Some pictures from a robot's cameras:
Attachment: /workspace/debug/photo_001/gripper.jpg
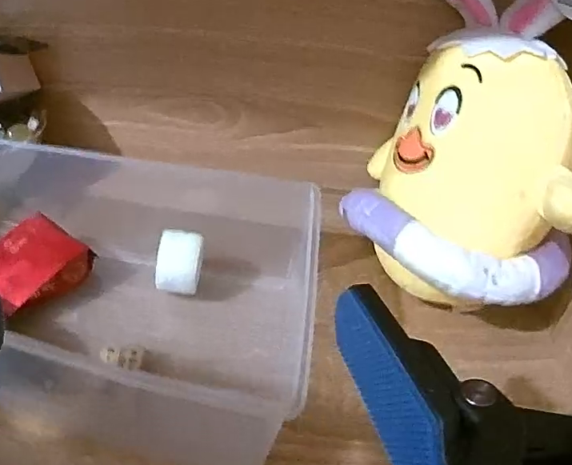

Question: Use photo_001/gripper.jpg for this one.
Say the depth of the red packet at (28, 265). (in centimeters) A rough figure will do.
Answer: Roughly 28 cm.

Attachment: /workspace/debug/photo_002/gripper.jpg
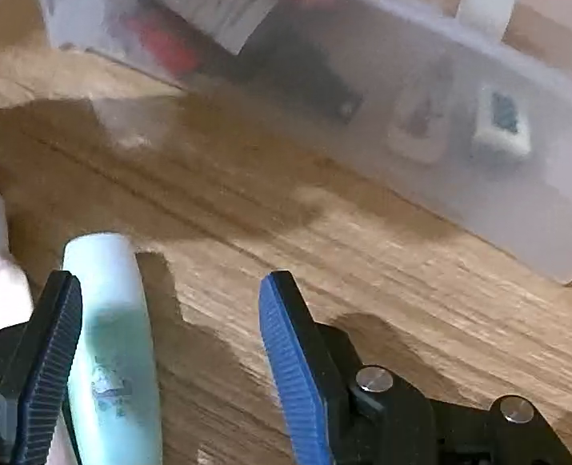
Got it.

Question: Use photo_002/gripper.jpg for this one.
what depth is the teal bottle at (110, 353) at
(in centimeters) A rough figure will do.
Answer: Roughly 12 cm.

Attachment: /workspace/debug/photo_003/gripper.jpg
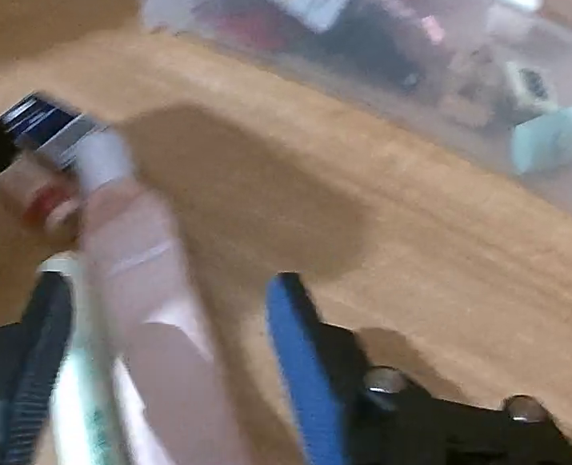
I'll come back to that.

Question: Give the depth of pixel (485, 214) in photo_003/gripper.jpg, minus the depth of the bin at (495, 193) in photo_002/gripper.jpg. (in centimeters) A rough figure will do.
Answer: 4 cm.

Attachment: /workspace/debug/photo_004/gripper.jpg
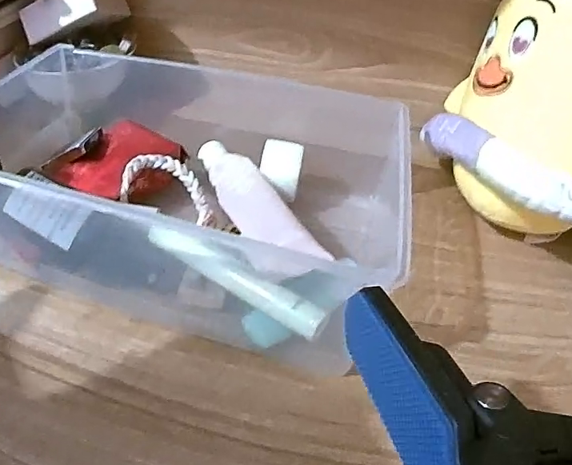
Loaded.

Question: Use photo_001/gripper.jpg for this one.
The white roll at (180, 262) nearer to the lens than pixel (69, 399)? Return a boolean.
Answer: False

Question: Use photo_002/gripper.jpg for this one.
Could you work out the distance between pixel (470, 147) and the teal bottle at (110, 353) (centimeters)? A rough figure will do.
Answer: Roughly 12 cm.

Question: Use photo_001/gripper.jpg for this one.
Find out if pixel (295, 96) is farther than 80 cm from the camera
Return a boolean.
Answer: False

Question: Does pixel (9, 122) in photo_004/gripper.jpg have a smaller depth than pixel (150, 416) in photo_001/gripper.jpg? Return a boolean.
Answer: False

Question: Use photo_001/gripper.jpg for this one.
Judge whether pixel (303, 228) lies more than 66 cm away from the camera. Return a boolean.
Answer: False

